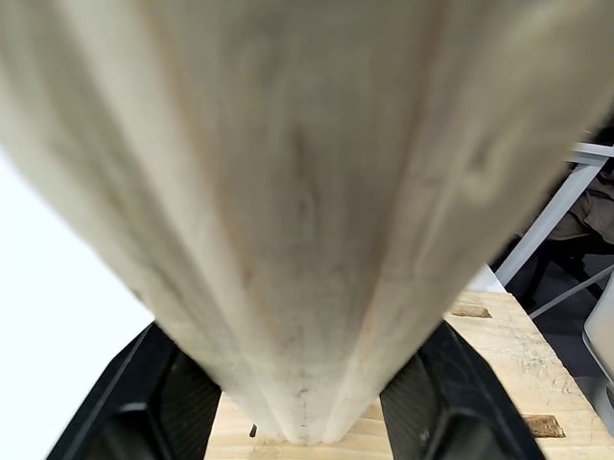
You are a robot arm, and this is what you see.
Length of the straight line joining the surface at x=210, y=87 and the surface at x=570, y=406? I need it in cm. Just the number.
27.7
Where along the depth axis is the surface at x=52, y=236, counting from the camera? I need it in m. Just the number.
0.256
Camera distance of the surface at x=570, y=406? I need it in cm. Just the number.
19.3
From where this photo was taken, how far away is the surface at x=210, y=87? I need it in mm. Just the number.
28
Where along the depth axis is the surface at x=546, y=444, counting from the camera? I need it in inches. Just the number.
6.9
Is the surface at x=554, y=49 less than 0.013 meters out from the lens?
No.
